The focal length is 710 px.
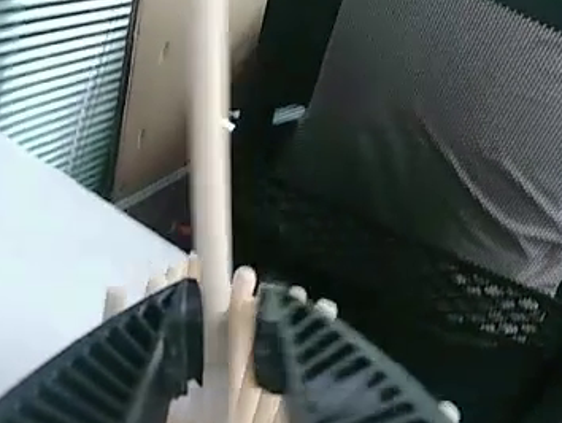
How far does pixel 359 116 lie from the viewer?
792 mm

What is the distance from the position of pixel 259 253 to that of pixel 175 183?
600 millimetres

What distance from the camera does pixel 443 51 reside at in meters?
0.683

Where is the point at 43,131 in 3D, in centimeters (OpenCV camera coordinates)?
(-38.6, -13.0, 114.5)

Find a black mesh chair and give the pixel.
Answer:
(483, 169)

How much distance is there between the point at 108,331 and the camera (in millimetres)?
115

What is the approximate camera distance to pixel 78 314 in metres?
0.427

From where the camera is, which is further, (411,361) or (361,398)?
(411,361)

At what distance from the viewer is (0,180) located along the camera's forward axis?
1.652 feet

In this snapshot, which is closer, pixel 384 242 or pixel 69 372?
pixel 69 372

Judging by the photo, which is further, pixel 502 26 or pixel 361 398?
pixel 502 26

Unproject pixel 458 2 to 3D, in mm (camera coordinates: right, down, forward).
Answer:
(159, -188, 649)

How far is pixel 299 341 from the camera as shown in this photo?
0.115m

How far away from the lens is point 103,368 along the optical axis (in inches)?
4.14

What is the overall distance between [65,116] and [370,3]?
0.641 metres

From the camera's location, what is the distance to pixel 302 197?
2.726 ft

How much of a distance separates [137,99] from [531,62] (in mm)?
739

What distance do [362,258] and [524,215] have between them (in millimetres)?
179
